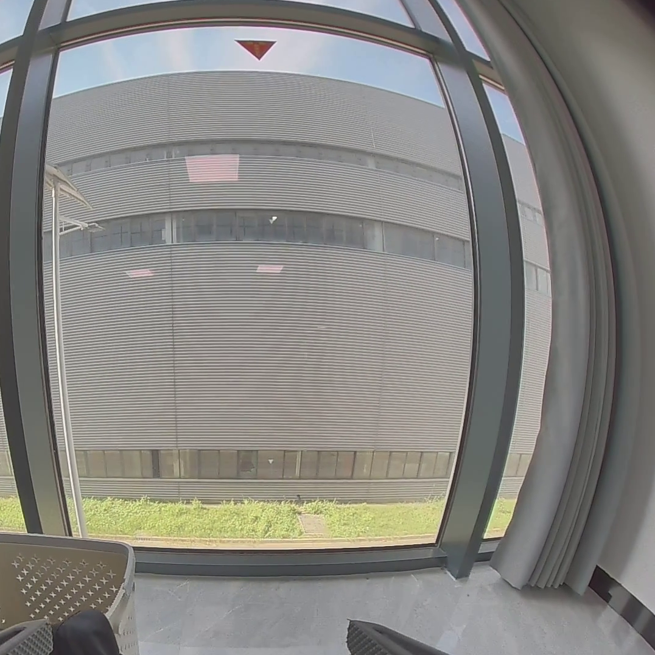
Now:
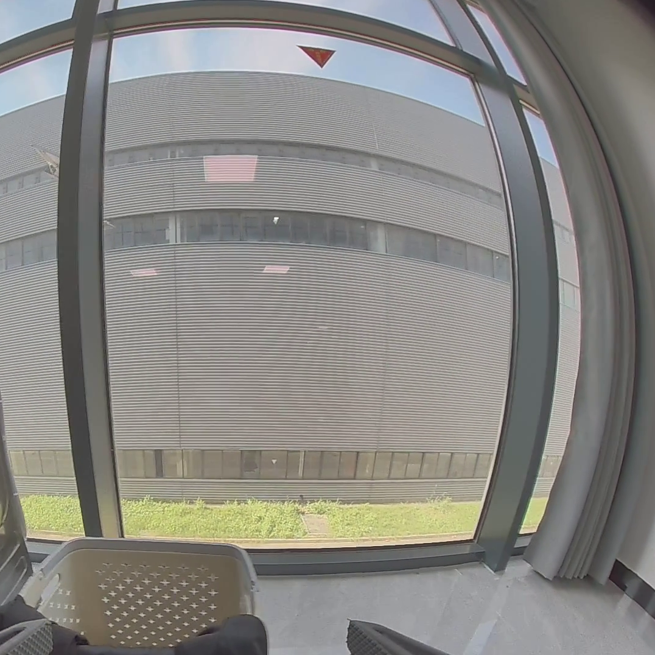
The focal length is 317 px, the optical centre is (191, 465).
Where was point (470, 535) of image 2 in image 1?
[434, 539]
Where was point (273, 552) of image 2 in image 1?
[215, 553]
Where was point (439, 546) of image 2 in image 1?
[396, 551]
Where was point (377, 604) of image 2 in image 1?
[314, 611]
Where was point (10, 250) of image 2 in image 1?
out of view
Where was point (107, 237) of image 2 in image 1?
[45, 249]
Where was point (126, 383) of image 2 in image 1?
[65, 388]
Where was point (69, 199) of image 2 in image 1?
[3, 218]
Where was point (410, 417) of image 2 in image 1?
[355, 416]
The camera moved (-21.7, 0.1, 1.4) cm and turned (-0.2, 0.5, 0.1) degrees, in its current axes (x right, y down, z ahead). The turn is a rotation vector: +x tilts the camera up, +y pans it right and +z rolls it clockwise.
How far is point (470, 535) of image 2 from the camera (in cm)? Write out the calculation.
Same point in image 1: (434, 539)
Lens distortion: too large to triangulate
Estimated depth ~ 103.0 cm
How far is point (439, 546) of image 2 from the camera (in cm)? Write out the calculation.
Same point in image 1: (396, 551)
Lens distortion: too large to triangulate
Estimated depth ~ 103.4 cm
